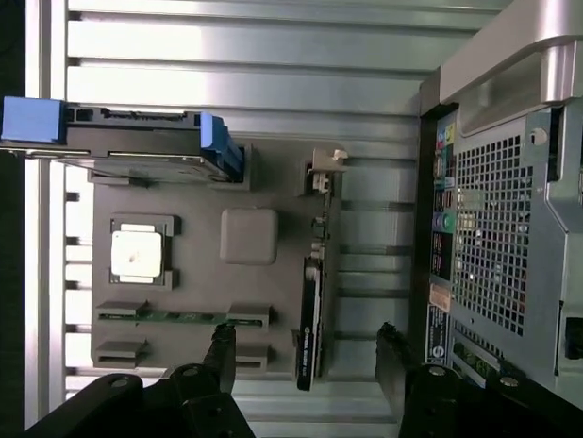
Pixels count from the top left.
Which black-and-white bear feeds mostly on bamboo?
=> The giant panda
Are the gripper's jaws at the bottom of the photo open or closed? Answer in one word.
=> Open
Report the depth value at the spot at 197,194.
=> 32.5cm
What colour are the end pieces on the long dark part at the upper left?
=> Blue
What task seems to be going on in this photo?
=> Assembling or sorting computer parts
